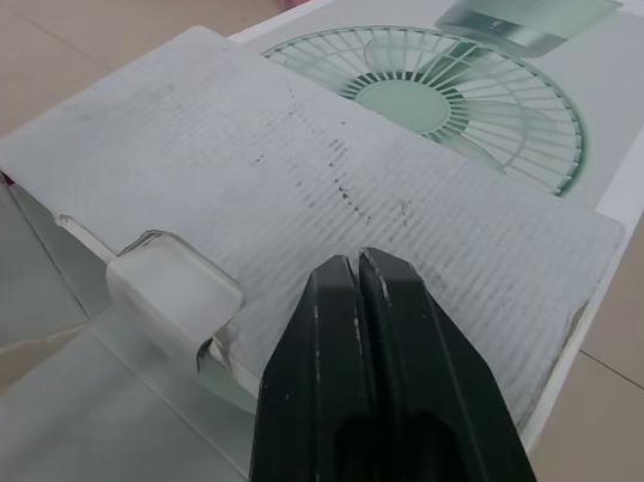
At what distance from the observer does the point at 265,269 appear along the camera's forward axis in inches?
4.05

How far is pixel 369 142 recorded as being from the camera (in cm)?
13.4

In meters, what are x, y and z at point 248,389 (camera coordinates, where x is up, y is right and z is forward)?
(-0.029, -0.014, 0.092)

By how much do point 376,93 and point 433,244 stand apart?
66 millimetres

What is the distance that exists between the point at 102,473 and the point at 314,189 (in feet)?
0.367

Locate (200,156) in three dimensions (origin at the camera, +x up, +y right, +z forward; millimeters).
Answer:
(23, -34, 129)

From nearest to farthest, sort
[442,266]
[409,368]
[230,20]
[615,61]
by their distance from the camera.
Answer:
1. [409,368]
2. [442,266]
3. [615,61]
4. [230,20]

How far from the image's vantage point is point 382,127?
138 mm

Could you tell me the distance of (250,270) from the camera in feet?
0.337

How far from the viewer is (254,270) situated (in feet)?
0.337

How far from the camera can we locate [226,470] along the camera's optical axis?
0.150 m

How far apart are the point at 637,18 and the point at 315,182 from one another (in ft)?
0.551

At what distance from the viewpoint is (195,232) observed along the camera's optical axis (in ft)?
0.361

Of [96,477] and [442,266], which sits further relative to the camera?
[96,477]

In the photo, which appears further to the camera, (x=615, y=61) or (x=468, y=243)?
(x=615, y=61)

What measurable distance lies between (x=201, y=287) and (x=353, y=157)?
0.056 meters

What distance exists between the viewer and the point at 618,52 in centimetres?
17.2

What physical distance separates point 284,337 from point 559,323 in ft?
0.186

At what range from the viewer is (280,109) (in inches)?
5.69

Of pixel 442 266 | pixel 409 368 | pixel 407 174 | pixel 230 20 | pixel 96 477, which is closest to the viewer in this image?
pixel 409 368

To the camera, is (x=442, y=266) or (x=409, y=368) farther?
(x=442, y=266)

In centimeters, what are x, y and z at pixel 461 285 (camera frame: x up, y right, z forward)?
(-0.9, 2.9, 10.1)

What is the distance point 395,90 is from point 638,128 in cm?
7.4
